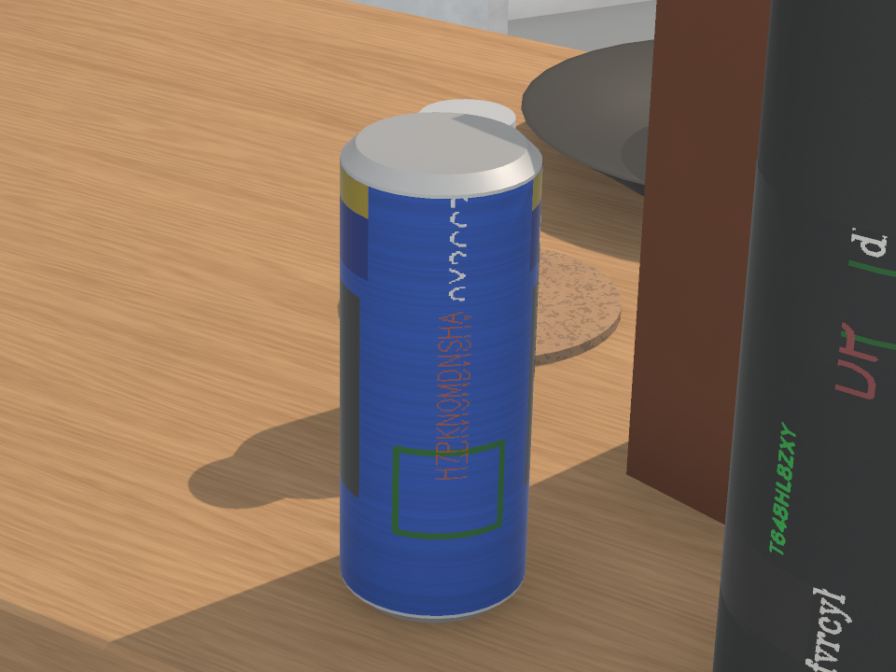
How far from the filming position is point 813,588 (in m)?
0.525

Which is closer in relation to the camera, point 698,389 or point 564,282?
point 698,389

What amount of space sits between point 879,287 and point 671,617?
0.558 feet

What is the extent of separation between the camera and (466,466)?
597 mm

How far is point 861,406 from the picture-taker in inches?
19.67

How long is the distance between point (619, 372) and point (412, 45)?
350mm

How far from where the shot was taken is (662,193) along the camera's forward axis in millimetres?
653

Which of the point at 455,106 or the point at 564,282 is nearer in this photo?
the point at 455,106

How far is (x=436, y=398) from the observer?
1.925ft

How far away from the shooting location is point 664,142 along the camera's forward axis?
64.7cm

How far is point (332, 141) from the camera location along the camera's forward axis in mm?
953

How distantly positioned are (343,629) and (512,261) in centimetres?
11.7

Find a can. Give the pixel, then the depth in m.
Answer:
(437,362), 0.582 m

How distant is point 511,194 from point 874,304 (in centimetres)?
11.5

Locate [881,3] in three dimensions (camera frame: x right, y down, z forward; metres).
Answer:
(0.089, -0.069, 0.462)

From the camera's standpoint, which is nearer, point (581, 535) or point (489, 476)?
point (489, 476)

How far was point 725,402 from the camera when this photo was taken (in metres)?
0.658

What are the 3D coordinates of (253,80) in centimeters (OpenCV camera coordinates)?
(-8.9, -11.6, 102.0)
